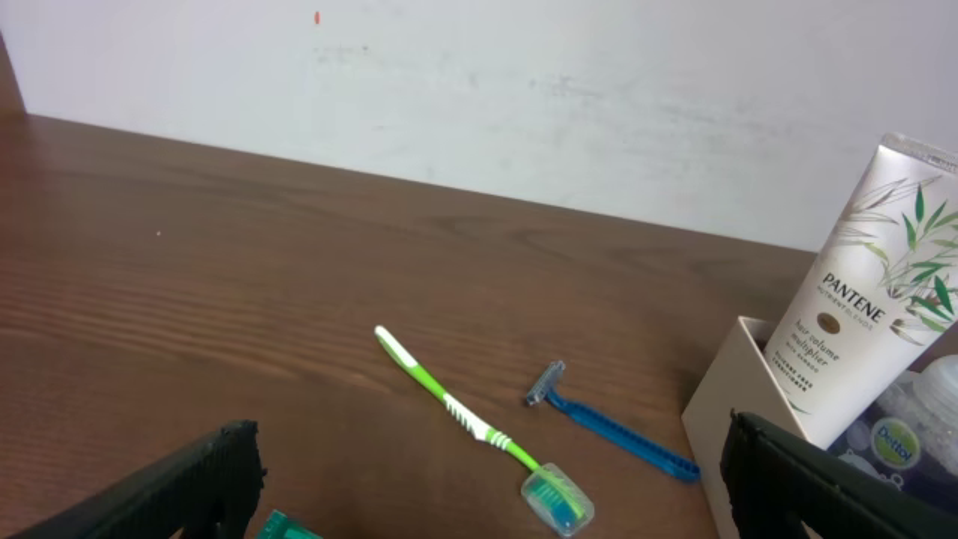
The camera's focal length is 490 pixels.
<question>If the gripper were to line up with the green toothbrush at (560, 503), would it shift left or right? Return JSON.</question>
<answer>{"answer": "right"}</answer>
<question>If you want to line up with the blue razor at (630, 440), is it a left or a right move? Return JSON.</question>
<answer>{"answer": "right"}</answer>
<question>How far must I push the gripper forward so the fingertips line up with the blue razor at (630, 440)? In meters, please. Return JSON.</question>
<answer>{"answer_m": 0.163}</answer>
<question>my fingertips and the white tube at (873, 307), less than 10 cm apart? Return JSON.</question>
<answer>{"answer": false}</answer>
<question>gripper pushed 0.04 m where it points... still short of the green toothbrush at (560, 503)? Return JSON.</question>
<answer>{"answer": true}</answer>
